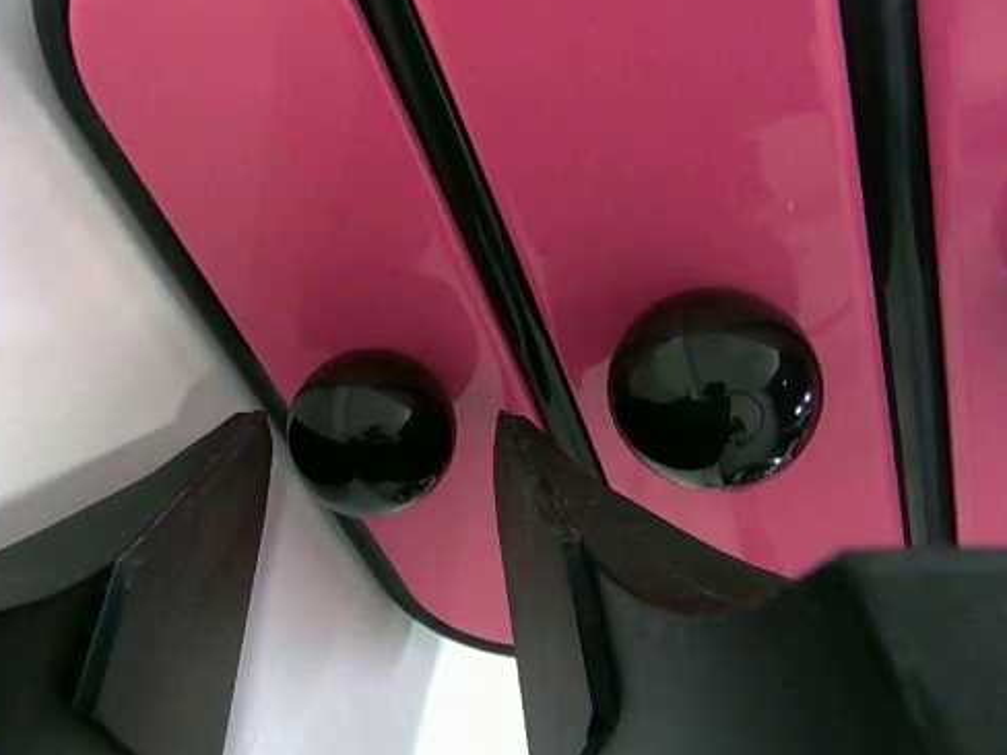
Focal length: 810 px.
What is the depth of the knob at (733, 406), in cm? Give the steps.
True size ≈ 2.9 cm
Edges: (642, 316), (790, 463)
Size in pixels = √((790 - 642)² + (463 - 316)²) = 209 px
Depth = focal length · true size / size in pixels = 810 · 2.9 / 209 = 11.2 cm
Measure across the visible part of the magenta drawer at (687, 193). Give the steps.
True size ≈ 4.7 cm
Edges: (506, 216), (856, 172)
Size in pixels = √((856 - 506)² + (216 - 172)²) = 353 px
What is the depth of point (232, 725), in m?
0.146
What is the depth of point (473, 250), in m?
0.131
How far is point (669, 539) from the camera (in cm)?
8.7
